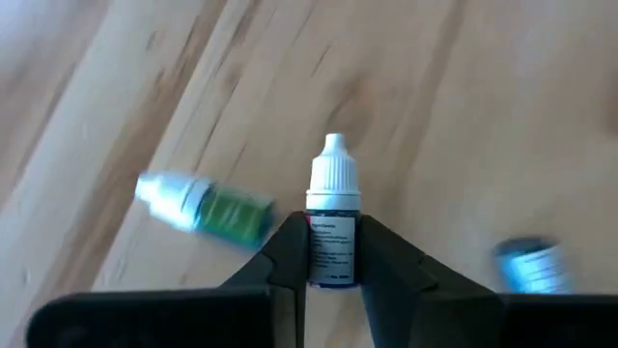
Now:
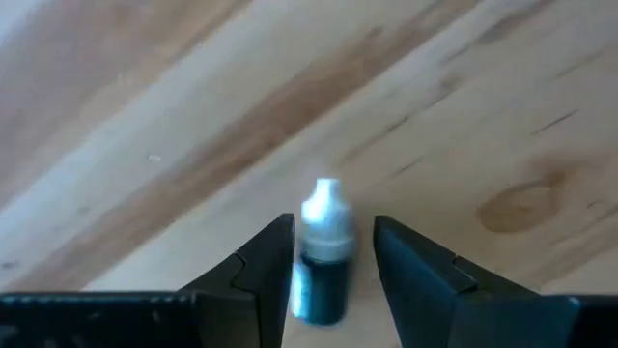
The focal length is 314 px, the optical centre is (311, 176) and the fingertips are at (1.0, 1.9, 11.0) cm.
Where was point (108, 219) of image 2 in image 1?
out of view
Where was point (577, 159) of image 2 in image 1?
[358, 73]
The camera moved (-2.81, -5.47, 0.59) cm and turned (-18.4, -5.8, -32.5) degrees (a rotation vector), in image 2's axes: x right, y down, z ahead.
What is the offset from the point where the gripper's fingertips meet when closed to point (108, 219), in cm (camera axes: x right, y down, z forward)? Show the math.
Same point in image 1: out of view, so can't triangulate
Depth by eye ≈ 12.2 cm
Right of the camera = (x − centre x) × depth / focal length = (108 − 311) × 12.2 / 314 = -7.9 cm
Down from the camera = (y − centre y) × depth / focal length = (219 − 176) × 12.2 / 314 = 1.7 cm
From the fingertips = (right, down, depth) − fingertips = (-7.9, 1.7, 12.2) − (1.0, 1.9, 11.0) = (-8.9, -0.2, 1.2) cm
Between the fingers? no
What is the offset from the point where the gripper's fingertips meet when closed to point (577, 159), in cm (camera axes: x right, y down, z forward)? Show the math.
Same point in image 1: (358, 73)
Lens distortion: small
With the camera's turn undone = (358, 73) rotated by (18.4, 5.8, 32.5) degrees = (489, 7)
Shift in y = 7 − 159 = -152 px
Pixels from centre = 7 − 176 = -169 px
Depth = (focal length × move down − pixels from centre × move ahead) / shift = (314 × (-5.47) − (-169) × 0.59) / (-152) = (-1717.58 − (-99.71)) / (-152) = -1617.87 / (-152) = 10.6 cm
Right of the camera = (x − centre x) × depth / focal length = (577 − 311) × 10.6 / 314 = 9.0 cm
Down from the camera = (y − centre y) × depth / focal length = (159 − 176) × 10.6 / 314 = -0.6 cm
From the fingertips = (right, down, depth) − fingertips = (9.0, -0.6, 10.6) − (1.0, 1.9, 11.0) = (8.0, -2.5, -0.4) cm
Between the fingers? no
